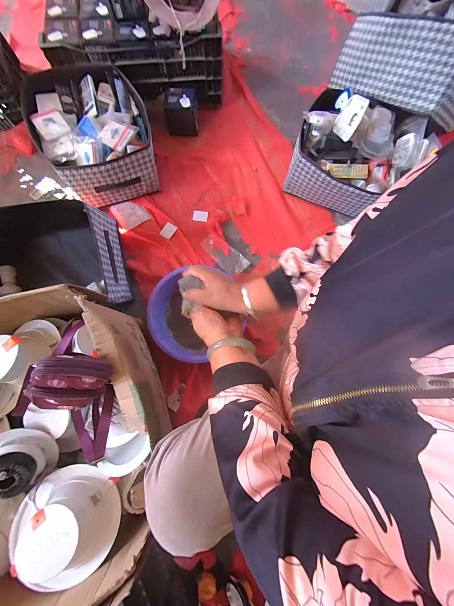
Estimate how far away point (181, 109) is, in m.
0.887
